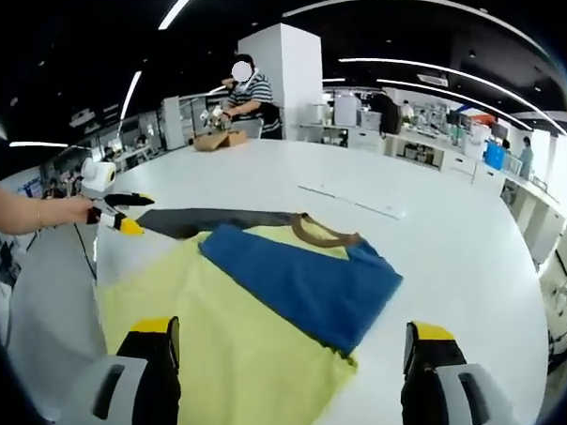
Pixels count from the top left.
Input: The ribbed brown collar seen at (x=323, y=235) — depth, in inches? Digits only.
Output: 14
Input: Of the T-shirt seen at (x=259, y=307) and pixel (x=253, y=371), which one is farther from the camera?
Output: T-shirt seen at (x=259, y=307)
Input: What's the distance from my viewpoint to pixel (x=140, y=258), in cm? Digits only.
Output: 33
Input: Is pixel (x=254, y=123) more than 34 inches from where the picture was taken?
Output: Yep
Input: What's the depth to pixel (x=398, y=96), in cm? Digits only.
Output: 456
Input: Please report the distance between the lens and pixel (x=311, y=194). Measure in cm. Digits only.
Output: 51
